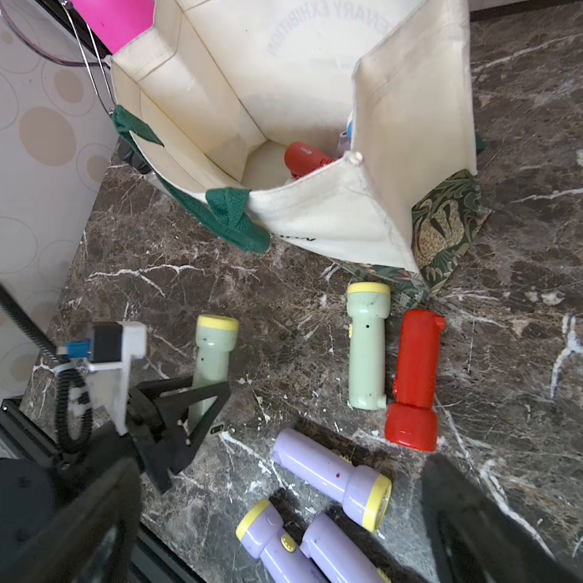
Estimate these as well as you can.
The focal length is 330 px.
> Going 3 in along the direction the fingers point: short of the red flashlight near x=413, y=418 still? Reply YES or NO.
YES
> In this image, how far are the gripper's fingertips from the lilac flashlight near x=357, y=487, in inches?
9.8 in
> In gripper-forward terms, how far away is the pale green flashlight near x=367, y=296 from the tips, in inches?
9.3 in
> Is the pale green flashlight near x=367, y=296 on the left or right of the gripper as seen in the photo?
right
> gripper has to go left to reach the red flashlight near x=413, y=418? Reply YES or NO.
NO
